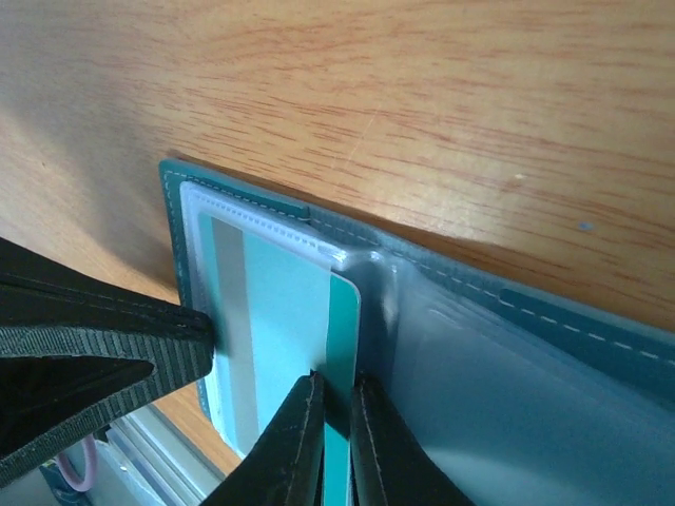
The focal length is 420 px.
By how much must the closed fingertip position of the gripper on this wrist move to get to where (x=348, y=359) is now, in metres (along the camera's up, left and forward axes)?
(0.012, -0.002, -0.012)

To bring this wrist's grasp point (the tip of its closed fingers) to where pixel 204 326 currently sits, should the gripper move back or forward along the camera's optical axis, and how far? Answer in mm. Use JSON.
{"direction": "forward", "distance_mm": 24}

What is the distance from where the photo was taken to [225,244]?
0.339 feet

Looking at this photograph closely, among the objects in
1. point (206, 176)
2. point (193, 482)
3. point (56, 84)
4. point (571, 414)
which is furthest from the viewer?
point (193, 482)

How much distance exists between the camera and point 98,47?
4.91 inches

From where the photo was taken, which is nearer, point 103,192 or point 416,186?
point 416,186

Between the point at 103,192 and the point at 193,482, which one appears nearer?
the point at 103,192

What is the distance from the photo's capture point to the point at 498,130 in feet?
0.19

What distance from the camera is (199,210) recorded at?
0.352ft

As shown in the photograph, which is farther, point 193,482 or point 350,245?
point 193,482

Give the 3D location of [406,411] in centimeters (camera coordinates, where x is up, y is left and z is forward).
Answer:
(-3.3, -1.5, 8.3)

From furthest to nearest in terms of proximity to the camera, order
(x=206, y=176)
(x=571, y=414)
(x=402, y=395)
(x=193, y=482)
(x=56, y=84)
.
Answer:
(x=193, y=482)
(x=56, y=84)
(x=206, y=176)
(x=402, y=395)
(x=571, y=414)

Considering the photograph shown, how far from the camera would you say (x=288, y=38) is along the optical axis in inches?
3.04

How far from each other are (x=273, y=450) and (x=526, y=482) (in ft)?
0.14

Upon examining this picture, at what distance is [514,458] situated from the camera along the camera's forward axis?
0.231 ft

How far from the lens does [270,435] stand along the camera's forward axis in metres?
0.07

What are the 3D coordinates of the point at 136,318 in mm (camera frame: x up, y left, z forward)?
(-18, 53, 110)

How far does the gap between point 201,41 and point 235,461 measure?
16.6 cm

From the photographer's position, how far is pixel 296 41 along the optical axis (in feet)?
0.25

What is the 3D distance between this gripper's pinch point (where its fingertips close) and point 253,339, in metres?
0.03

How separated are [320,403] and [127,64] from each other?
0.350ft

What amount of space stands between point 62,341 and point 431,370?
0.09 metres

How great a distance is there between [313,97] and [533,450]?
0.07 meters

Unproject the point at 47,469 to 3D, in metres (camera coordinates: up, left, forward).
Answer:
(-0.323, 0.421, 0.604)

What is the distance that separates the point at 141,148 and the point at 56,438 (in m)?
0.09

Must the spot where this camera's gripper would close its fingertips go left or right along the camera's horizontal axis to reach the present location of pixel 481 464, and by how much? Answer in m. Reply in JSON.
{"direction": "right", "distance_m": 0.026}

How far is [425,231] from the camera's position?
7.3 cm
